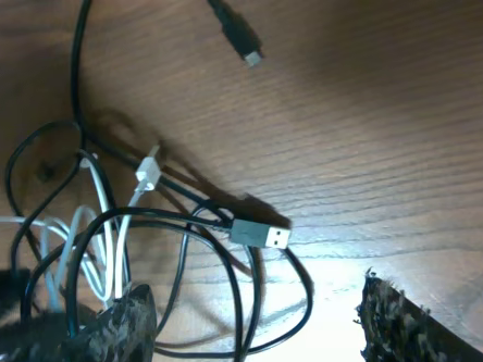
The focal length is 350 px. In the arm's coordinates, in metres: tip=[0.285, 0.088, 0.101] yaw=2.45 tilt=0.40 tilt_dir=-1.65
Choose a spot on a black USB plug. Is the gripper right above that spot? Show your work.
Black USB plug: at (261, 233)
Where the gripper would land: (296, 234)
Gap right in the picture ≈ -0.019 m
Gap up in the picture ≈ 0.001 m
Picture right, in the arm's axes = (cos(yaw), sin(yaw)) = (cos(2.45), sin(2.45)) = (-0.770, 0.638)
Picture up, in the arm's axes = (-sin(yaw), cos(yaw)) = (-0.638, -0.770)
Move = gap right × picture right + gap up × picture up = -0.019 × (-0.770, 0.638) + 0.001 × (-0.638, -0.770) = (0.014, -0.013) m
Goal = tip + move = (0.285, 0.088) + (0.014, -0.013) = (0.299, 0.075) m
Distance to move = √(0.014² + (-0.013)²) = 0.019 m
Lined up (within 0.02 m)? 0.019 < 0.02, so yes
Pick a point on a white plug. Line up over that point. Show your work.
White plug: at (147, 172)
Where the gripper would land: (296, 234)
Gap right in the picture ≈ -0.083 m
Gap up in the picture ≈ 0.035 m
Picture right, in the arm's axes = (cos(yaw), sin(yaw)) = (cos(2.45), sin(2.45)) = (-0.770, 0.638)
Picture up, in the arm's axes = (-sin(yaw), cos(yaw)) = (-0.638, -0.770)
Move = gap right × picture right + gap up × picture up = -0.083 × (-0.770, 0.638) + 0.035 × (-0.638, -0.770) = (0.042, -0.080) m
Goal = tip + move = (0.285, 0.088) + (0.042, -0.080) = (0.327, 0.008) m
Distance to move = √(0.042² + (-0.080)²) = 0.090 m
Already lined up (within 0.02 m)? 0.090 ≥ 0.02, so no
